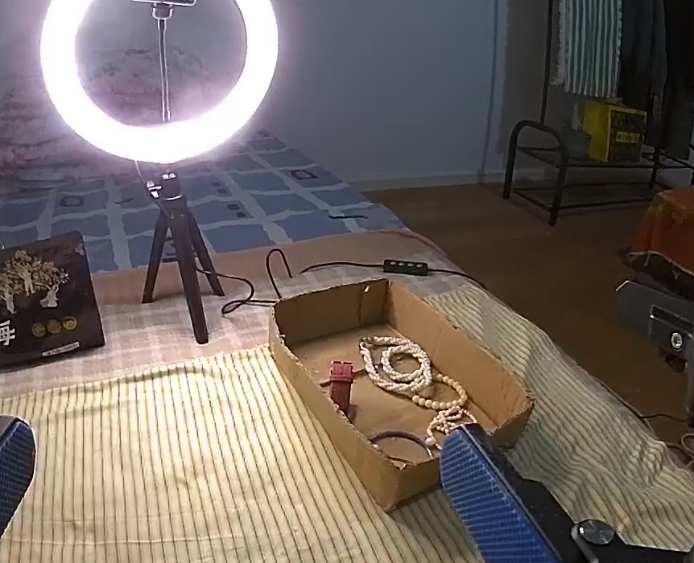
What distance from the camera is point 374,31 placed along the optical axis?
185.1 cm

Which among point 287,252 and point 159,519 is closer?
point 159,519

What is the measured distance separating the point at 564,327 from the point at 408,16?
1387mm

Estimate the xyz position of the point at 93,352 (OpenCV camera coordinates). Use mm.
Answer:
(-298, 87, 532)

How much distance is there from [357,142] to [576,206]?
3.609ft

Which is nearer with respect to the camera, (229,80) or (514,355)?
(229,80)

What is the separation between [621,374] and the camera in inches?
44.40

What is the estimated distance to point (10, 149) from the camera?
1.011 meters

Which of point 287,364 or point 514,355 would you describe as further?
point 514,355

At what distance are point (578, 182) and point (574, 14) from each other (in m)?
0.954

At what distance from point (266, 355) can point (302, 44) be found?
155.2cm

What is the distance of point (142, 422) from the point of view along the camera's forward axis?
0.442 meters

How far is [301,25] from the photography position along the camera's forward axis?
171.8 centimetres

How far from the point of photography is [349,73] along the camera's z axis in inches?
74.39

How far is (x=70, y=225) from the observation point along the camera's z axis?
891 millimetres

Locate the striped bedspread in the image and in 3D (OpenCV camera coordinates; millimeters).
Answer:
(150, 539), at (-146, 207, 333)

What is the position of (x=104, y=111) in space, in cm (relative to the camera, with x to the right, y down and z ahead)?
(-24.9, -18.4, 45.8)

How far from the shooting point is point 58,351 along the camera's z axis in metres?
0.507
